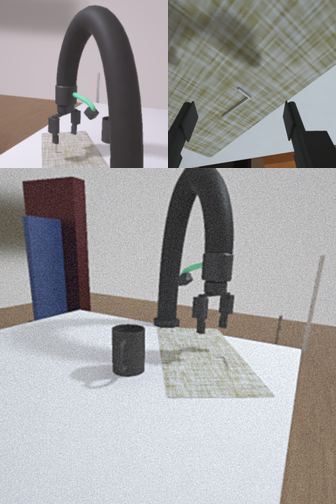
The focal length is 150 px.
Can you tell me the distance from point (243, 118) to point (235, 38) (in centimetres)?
13.2

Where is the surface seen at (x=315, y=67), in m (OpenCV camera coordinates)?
(0.079, -0.020, 0.184)

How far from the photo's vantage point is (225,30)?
0.160 meters

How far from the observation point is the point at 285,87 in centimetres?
20.4

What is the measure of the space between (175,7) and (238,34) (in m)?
0.067

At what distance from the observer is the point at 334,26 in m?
0.155

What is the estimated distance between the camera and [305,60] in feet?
0.586

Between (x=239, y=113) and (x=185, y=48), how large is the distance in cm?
12.2

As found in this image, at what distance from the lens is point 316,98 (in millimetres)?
215

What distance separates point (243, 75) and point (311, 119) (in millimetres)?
139

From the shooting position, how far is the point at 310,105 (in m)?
0.224

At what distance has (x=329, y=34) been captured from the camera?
0.160 meters

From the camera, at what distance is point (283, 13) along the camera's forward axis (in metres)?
0.149

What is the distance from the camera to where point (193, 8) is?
0.148 metres

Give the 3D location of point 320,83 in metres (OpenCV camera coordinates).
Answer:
(0.093, 0.000, 0.200)

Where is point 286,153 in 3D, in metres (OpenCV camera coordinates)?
(0.328, 0.669, 1.421)
